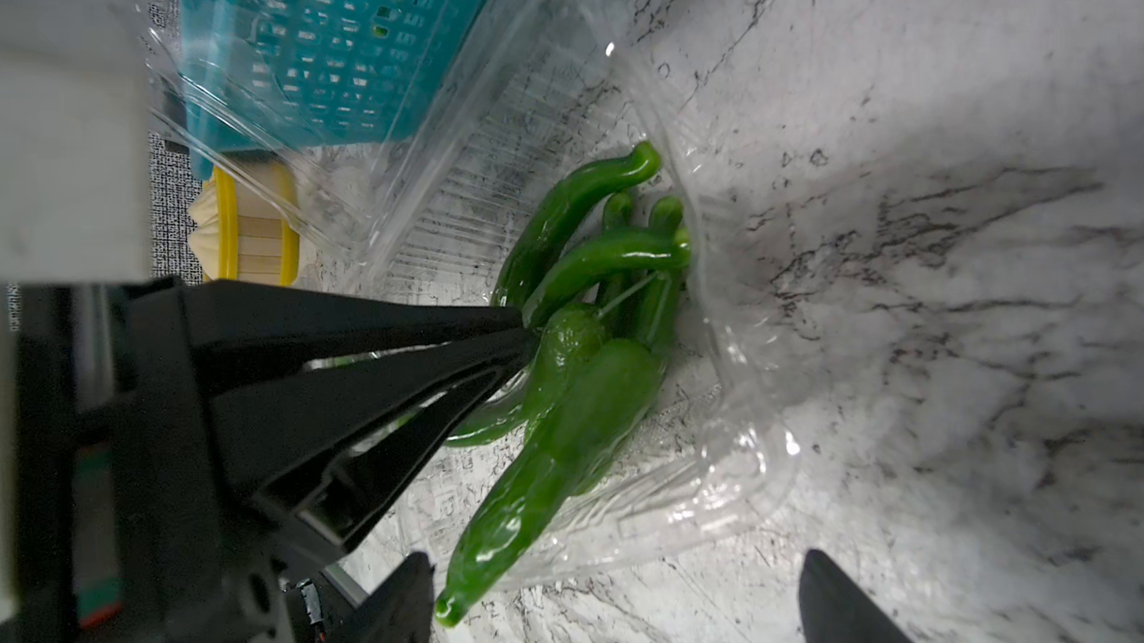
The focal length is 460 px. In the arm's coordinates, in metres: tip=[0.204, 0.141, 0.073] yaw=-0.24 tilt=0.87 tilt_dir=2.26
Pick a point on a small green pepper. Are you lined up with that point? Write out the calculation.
Small green pepper: at (608, 176)
Where the gripper would land if lowered vertically: (762, 499)
Offset right in the picture ≈ -0.052 m
Offset up in the picture ≈ 0.099 m
Picture right, in the arm's axes = (cos(yaw), sin(yaw)) = (cos(-0.24), sin(-0.24)) = (0.971, -0.238)
Picture up, in the arm's axes = (-sin(yaw), cos(yaw)) = (0.238, 0.971)
Move = offset right · picture right + offset up · picture up = -0.052 · (0.971, -0.238) + 0.099 · (0.238, 0.971) = (-0.027, 0.109) m
Goal = tip + move = (0.204, 0.141) + (-0.027, 0.109) = (0.177, 0.250) m
Distance to move = √((-0.027)² + 0.109²) = 0.112 m
Lined up (within 0.02 m)? 0.112 ≥ 0.02, so no
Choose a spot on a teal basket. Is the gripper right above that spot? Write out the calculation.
Teal basket: at (327, 10)
Where the gripper would land if lowered vertically: (762, 499)
Offset right in the picture ≈ -0.158 m
Offset up in the picture ≈ 0.173 m
Picture right, in the arm's axes = (cos(yaw), sin(yaw)) = (cos(-0.24), sin(-0.24)) = (0.971, -0.238)
Picture up, in the arm's axes = (-sin(yaw), cos(yaw)) = (0.238, 0.971)
Move = offset right · picture right + offset up · picture up = -0.158 · (0.971, -0.238) + 0.173 · (0.238, 0.971) = (-0.112, 0.206) m
Goal = tip + move = (0.204, 0.141) + (-0.112, 0.206) = (0.092, 0.347) m
Distance to move = √((-0.112)² + 0.206²) = 0.234 m
Lined up (within 0.02 m)? 0.234 ≥ 0.02, so no
